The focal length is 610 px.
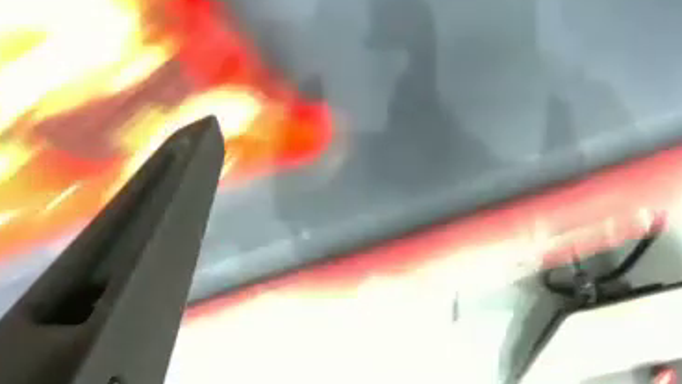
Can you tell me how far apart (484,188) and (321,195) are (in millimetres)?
61

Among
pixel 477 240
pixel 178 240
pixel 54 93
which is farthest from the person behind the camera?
pixel 477 240

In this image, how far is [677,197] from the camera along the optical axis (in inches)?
8.56

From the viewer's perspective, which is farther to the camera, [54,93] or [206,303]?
[206,303]

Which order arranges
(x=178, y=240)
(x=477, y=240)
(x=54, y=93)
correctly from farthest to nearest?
(x=477, y=240) → (x=54, y=93) → (x=178, y=240)

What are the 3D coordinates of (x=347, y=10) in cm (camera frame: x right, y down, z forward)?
(0.3, -7.2, 24.1)

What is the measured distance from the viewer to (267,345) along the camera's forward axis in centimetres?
24.2

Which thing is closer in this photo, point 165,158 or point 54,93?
point 165,158

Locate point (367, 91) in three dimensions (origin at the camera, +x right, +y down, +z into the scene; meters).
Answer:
(0.011, -0.039, 0.235)

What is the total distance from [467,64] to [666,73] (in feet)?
0.246

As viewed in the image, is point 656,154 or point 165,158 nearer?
point 165,158

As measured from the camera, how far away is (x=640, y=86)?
0.217m

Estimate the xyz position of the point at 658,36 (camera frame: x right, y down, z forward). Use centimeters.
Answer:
(12.1, -5.9, 21.7)

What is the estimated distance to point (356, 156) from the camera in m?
0.233

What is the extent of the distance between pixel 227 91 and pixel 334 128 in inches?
1.87

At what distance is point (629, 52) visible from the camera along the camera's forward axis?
219mm

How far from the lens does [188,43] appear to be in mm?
196

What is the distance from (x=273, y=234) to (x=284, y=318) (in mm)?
32

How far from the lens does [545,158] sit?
0.220 m

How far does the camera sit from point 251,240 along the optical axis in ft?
0.774

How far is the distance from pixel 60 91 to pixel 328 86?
9.2cm

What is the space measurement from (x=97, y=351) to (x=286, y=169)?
0.160 metres

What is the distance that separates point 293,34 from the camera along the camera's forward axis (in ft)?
0.800
